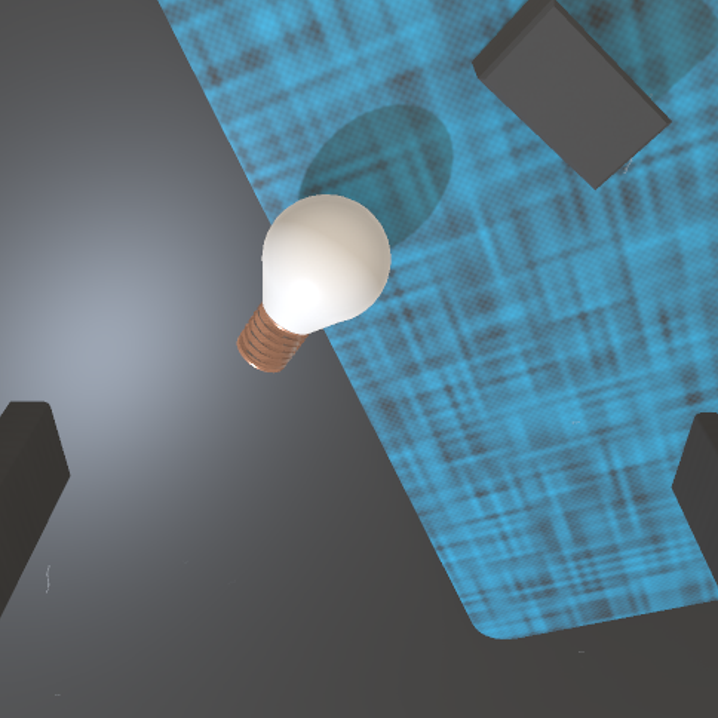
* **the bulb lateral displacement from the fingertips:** Left by 1.4 cm.
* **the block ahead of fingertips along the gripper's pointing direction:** 8.6 cm.
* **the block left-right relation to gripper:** Right.
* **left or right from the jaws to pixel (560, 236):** Right.
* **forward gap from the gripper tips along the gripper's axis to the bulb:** 7.3 cm.
